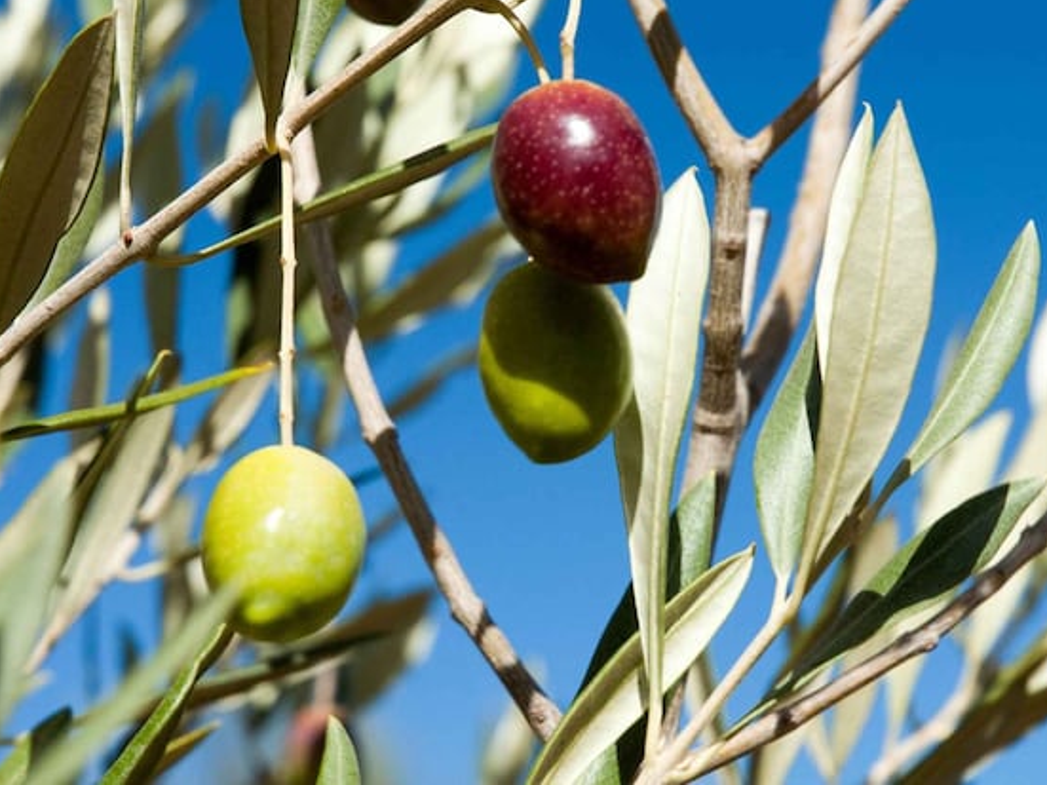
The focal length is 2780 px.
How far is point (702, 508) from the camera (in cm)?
34.0
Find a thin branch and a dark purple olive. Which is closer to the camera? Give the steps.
Thin branch: at (407, 481), depth ≈ 34.4 cm
Dark purple olive: at (578, 181), depth ≈ 28.7 cm
Depths: 28.7 < 34.4
Answer: dark purple olive
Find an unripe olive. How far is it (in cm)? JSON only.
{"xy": [553, 362], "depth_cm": 29.7}
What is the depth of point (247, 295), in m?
0.46
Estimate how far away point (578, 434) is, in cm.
29.8
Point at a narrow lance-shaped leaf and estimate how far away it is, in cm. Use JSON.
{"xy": [662, 394], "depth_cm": 31.1}
